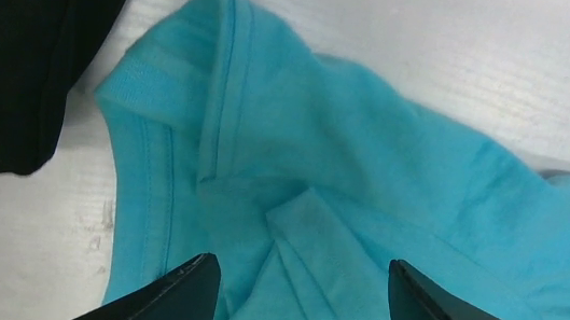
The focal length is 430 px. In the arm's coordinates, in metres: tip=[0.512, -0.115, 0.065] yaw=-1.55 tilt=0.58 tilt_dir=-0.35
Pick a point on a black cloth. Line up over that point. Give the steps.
Black cloth: at (45, 10)
Where the gripper would land: (285, 227)
Gap right in the picture ~ -0.066 m
Gap up in the picture ~ 0.081 m
Picture right, in the arm's axes = (cos(yaw), sin(yaw)) = (cos(-1.55), sin(-1.55)) = (0.021, -1.000)
Picture up, in the arm's axes = (-sin(yaw), cos(yaw)) = (1.000, 0.021)
Move = gap right * picture right + gap up * picture up = -0.066 * (0.021, -1.000) + 0.081 * (1.000, 0.021) = (0.080, 0.068) m
New position = tip + move = (0.512, -0.115) + (0.080, 0.068) = (0.592, -0.047) m
Distance to move = sqrt(0.080**2 + 0.068**2) = 0.105 m
Lined up before moving (within 0.02 m)? 0.105 >= 0.02, so no
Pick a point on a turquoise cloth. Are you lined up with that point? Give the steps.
Turquoise cloth: at (268, 154)
Where the gripper would land: (285, 227)
Gap right in the picture ~ -0.005 m
Gap up in the picture ~ 0.032 m
Picture right, in the arm's axes = (cos(yaw), sin(yaw)) = (cos(-1.55), sin(-1.55)) = (0.021, -1.000)
Picture up, in the arm's axes = (-sin(yaw), cos(yaw)) = (1.000, 0.021)
Move = gap right * picture right + gap up * picture up = -0.005 * (0.021, -1.000) + 0.032 * (1.000, 0.021) = (0.032, 0.006) m
New position = tip + move = (0.512, -0.115) + (0.032, 0.006) = (0.544, -0.109) m
Distance to move = sqrt(0.032**2 + 0.006**2) = 0.033 m
Lined up (within 0.02 m)? 0.033 >= 0.02, so no
